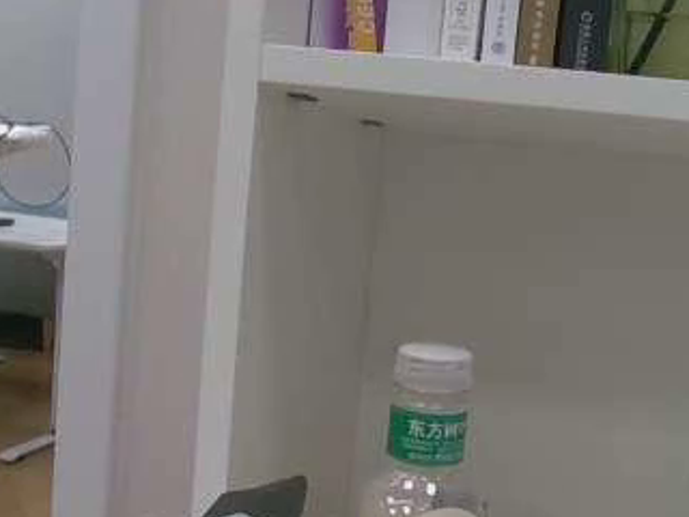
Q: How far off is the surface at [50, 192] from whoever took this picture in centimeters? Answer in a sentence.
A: The estimated depth of the surface at [50, 192] from the camera is 393.3cm.
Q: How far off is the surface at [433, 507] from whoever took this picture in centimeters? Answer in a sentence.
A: The estimated depth of the surface at [433, 507] from the camera is 41.5cm.
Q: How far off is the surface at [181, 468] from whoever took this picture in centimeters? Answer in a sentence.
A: The estimated depth of the surface at [181, 468] from the camera is 72.3cm.
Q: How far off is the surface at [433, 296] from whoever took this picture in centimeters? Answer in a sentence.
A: The estimated depth of the surface at [433, 296] from the camera is 64.0cm.
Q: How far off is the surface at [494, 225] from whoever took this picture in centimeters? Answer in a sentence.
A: The estimated depth of the surface at [494, 225] from the camera is 62.3cm.
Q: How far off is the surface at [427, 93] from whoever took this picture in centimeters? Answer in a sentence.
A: The estimated depth of the surface at [427, 93] from the camera is 39.4cm.
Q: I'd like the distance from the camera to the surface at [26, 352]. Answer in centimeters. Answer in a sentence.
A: The z-distance from the camera to the surface at [26, 352] is 426.7cm.
